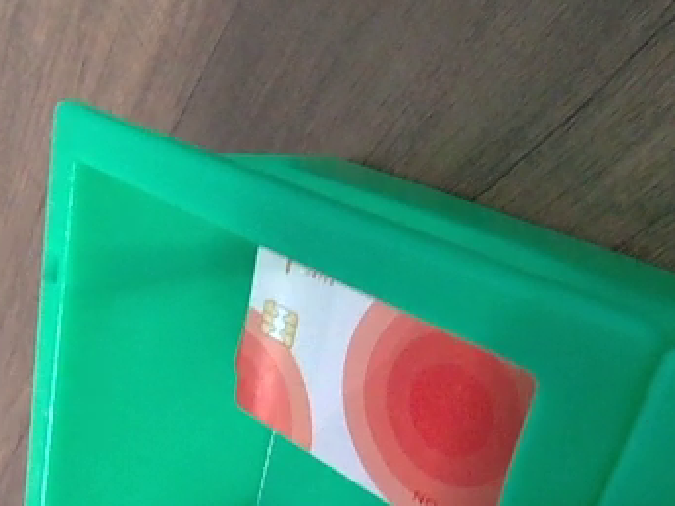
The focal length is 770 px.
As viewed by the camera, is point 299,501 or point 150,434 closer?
point 150,434

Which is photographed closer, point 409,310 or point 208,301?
point 409,310

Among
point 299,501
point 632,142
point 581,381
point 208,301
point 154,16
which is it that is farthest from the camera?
point 154,16

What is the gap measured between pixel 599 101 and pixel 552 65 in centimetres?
1.3

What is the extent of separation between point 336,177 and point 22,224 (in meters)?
0.206

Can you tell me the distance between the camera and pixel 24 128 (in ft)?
1.033

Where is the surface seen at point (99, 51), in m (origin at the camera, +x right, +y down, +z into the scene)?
(-0.087, -0.073, 0.276)

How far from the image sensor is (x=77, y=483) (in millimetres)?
177

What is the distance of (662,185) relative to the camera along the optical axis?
0.517 feet

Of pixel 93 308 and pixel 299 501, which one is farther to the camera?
pixel 299 501

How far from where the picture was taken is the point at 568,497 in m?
0.088

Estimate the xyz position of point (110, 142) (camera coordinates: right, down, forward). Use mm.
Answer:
(-42, -20, 140)

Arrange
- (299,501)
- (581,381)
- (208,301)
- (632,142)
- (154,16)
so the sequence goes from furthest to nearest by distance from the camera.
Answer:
1. (154,16)
2. (299,501)
3. (208,301)
4. (632,142)
5. (581,381)

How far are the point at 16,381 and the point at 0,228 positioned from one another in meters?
0.072

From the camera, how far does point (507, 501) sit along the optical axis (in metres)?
0.093

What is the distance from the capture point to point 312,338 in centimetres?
17.3

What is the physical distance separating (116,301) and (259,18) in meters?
0.099

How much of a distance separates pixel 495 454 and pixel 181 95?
0.519 ft

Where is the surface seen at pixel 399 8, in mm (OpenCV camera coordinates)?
(14, -58, 193)

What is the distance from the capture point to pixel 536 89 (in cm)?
17.3

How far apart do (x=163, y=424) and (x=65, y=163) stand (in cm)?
7.6

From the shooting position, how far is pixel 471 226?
6.06 inches

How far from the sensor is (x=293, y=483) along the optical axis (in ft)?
0.734
